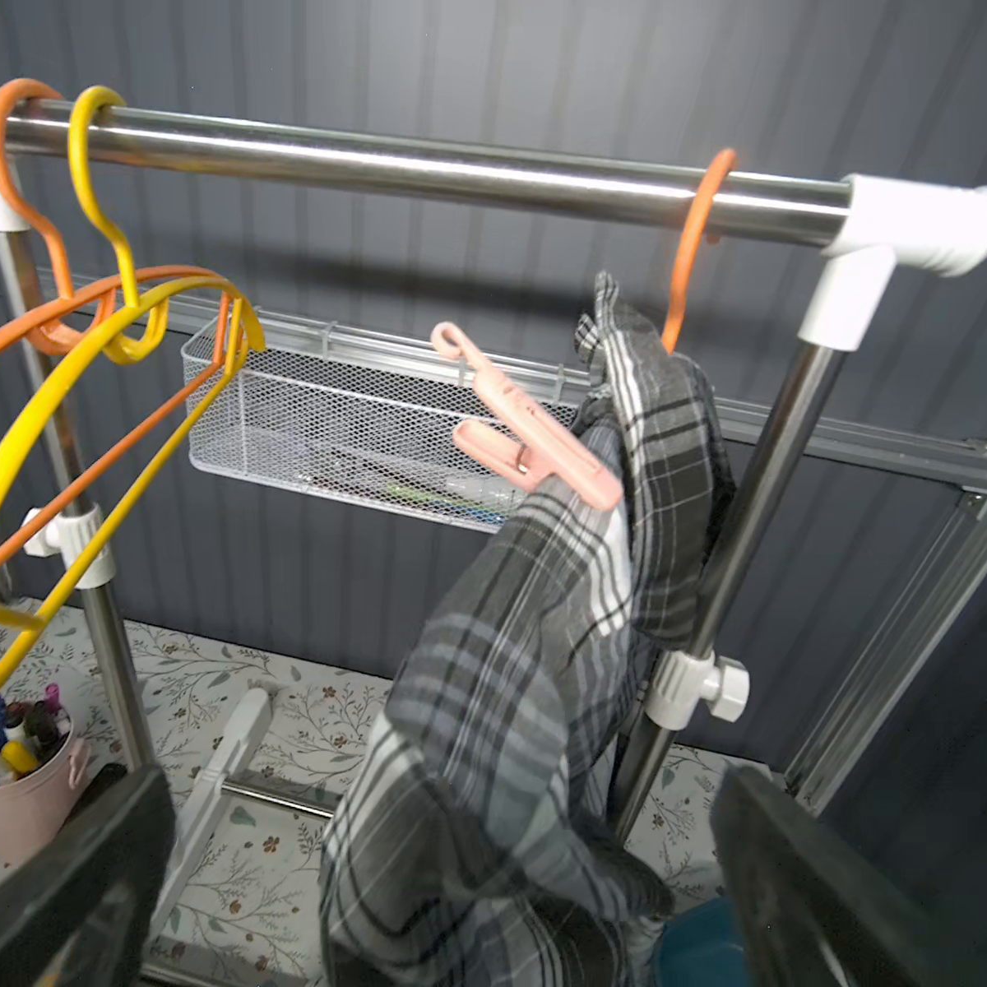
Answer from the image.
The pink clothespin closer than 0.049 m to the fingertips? Nope
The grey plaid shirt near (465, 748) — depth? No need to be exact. 0.13 m
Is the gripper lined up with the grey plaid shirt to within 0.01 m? Nope
